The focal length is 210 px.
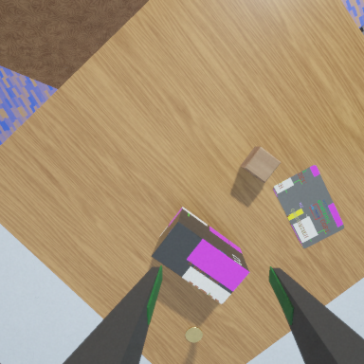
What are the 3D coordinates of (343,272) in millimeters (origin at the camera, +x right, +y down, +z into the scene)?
(198, 111, 241)

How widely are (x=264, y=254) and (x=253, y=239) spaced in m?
0.02

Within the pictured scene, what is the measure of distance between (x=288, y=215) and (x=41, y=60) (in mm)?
755

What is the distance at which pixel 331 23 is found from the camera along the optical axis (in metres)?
0.20

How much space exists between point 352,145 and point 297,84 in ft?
0.30

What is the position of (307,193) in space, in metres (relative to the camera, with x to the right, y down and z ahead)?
(0.144, 0.014, 0.230)

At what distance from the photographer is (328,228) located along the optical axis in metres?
0.23

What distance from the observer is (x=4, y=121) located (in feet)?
3.66

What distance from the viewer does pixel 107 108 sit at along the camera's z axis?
236 millimetres

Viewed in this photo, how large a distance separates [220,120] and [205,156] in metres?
0.04

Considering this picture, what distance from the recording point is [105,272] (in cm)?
26.7

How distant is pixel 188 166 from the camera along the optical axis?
0.780ft

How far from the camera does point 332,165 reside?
0.22 m

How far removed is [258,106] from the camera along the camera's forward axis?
221mm

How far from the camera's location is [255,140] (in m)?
0.23

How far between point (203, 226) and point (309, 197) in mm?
126

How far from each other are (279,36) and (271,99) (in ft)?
0.20

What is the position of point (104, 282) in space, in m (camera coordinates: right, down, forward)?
(-0.090, 0.121, 0.269)
